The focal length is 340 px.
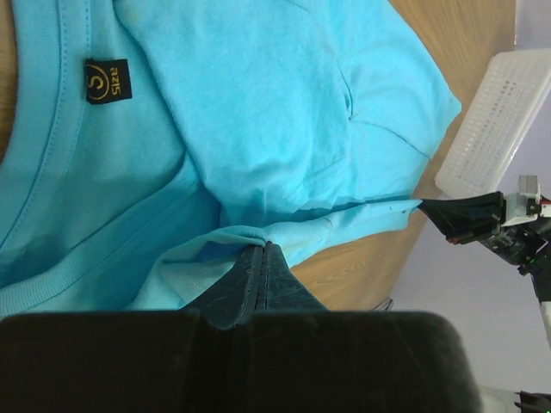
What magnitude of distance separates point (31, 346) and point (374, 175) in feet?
1.37

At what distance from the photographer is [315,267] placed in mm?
417

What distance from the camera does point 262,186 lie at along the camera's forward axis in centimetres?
22.3

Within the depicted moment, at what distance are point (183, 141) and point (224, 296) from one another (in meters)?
0.11

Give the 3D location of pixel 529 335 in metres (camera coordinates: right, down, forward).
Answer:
(0.619, 0.306, 0.819)

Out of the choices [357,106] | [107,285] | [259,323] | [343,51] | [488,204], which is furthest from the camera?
[488,204]

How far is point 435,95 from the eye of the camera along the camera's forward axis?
1.473 feet

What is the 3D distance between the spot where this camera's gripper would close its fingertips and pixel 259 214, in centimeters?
8.6

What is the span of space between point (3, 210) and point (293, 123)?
16.5cm

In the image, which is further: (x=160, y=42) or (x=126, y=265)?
(x=126, y=265)

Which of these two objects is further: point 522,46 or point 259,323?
point 522,46

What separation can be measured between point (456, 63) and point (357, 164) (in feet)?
0.90

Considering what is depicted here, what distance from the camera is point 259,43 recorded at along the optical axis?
176 mm

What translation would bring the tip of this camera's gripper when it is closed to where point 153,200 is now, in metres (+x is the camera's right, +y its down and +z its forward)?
(-0.059, -0.022, 0.026)

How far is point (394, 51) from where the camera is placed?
11.91 inches

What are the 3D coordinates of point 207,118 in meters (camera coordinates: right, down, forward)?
(-0.036, -0.048, 0.173)

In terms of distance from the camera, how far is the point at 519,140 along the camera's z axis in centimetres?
60.0

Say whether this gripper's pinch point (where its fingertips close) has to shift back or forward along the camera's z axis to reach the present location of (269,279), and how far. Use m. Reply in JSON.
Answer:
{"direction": "back", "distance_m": 0.050}

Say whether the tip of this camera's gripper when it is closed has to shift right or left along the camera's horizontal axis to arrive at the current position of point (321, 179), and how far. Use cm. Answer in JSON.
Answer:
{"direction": "right", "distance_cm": 4.2}

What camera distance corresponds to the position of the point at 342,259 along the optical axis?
1.581 ft

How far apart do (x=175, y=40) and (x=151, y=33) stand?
0.01 meters

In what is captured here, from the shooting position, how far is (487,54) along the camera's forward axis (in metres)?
0.60

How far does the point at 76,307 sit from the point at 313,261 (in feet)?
0.92

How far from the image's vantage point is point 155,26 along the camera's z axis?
134 millimetres

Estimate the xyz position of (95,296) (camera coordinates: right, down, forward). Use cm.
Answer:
(-9.2, 4.3, 16.9)

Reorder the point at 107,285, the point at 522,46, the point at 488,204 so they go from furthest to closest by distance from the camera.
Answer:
the point at 522,46
the point at 488,204
the point at 107,285

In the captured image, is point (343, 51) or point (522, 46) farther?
point (522, 46)
